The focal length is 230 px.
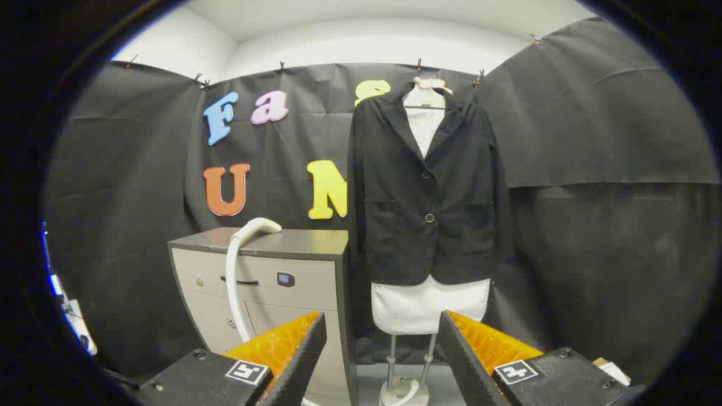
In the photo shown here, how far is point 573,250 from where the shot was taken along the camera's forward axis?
0.49 metres

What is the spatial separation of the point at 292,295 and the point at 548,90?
3.771ft

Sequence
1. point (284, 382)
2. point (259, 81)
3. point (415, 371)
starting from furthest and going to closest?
point (259, 81) > point (415, 371) > point (284, 382)

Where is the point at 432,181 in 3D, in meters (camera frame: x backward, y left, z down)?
(-0.586, -0.187, -0.068)

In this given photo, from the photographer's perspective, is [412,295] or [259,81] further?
[259,81]

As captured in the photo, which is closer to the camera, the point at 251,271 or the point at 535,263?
the point at 251,271

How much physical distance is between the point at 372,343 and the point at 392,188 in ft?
3.29

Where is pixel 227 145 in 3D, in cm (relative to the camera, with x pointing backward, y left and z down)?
(-108.6, 74.8, -38.2)

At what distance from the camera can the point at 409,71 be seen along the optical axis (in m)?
1.12

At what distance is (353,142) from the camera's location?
2.176 feet

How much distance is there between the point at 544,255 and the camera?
629mm

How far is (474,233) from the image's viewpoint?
1.768ft

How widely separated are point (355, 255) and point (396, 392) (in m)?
0.89

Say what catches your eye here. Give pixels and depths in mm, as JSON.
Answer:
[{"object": "white dress form", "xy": [429, 304], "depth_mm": 551}, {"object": "cabinet", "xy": [267, 287], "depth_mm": 491}, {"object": "white hose", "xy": [232, 287], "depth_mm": 412}, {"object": "black jacket", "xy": [427, 193], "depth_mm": 586}]

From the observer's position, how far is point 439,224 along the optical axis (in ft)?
1.86

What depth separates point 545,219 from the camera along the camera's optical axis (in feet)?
2.10

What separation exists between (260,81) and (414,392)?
2000mm

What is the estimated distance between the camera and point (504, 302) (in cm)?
85.1
